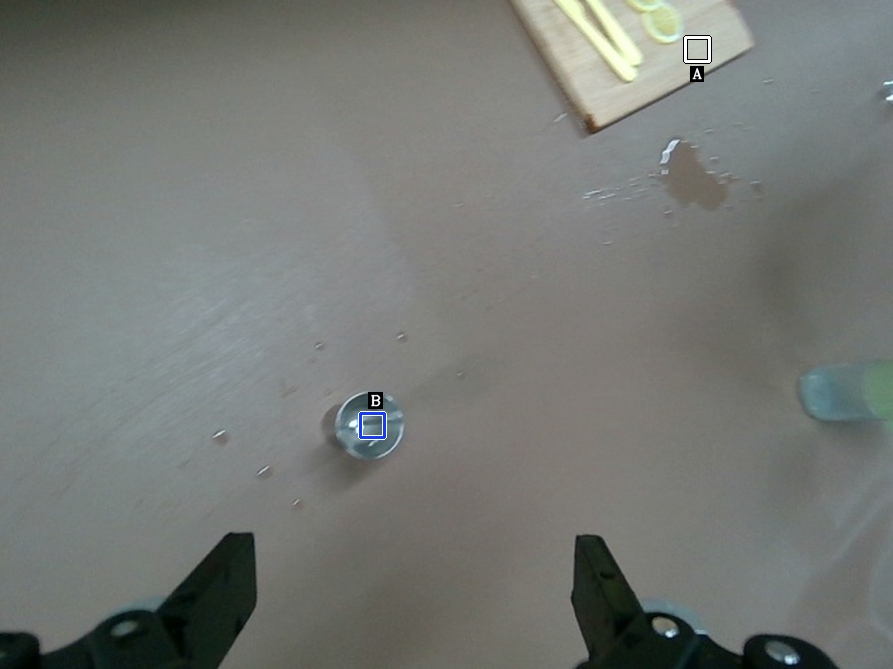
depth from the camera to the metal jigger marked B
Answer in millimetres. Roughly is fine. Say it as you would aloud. four hundred ninety-six millimetres
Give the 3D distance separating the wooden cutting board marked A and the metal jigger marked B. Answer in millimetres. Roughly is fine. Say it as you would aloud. six hundred thirty-nine millimetres
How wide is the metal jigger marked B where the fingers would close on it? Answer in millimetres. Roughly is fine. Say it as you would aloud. sixty-four millimetres
